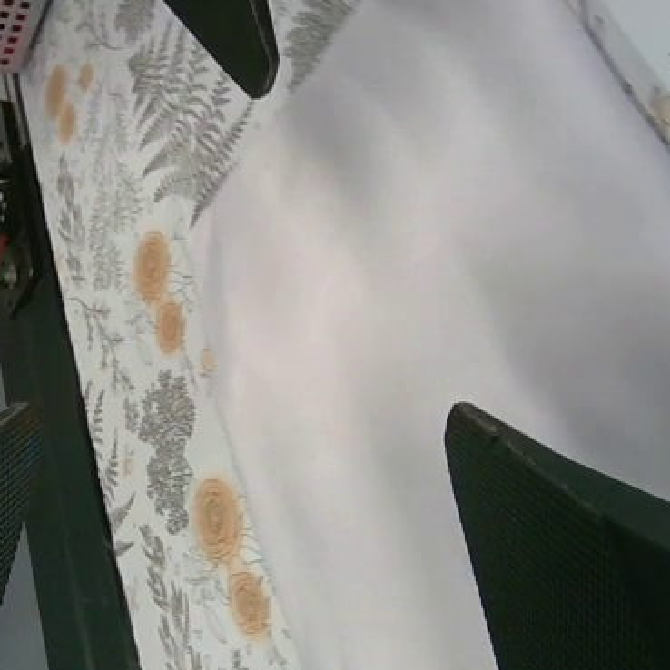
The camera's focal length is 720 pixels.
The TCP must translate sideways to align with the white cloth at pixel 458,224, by 7.1 cm to the right.
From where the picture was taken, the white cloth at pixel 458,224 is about 23.8 cm away.
